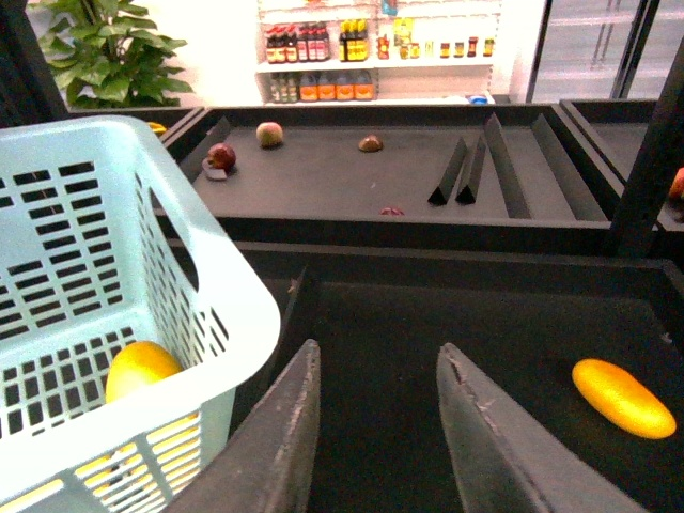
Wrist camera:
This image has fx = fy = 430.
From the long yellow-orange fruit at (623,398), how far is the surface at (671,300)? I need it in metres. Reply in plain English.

The estimated distance from the surface at (671,300) to the long yellow-orange fruit at (623,398) is 0.24 m.

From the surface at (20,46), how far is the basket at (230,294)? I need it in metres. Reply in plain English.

The estimated distance from the basket at (230,294) to the surface at (20,46) is 0.80 m.

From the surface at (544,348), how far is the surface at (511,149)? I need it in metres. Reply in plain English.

The estimated distance from the surface at (511,149) to the surface at (544,348) is 0.75 m.

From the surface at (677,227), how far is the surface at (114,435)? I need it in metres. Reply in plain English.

The estimated distance from the surface at (114,435) to the surface at (677,227) is 0.92 m.

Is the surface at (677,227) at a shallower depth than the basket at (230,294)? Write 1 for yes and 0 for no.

0

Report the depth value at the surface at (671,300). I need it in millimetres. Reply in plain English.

Seen from the camera, the surface at (671,300) lies at a depth of 665 mm.

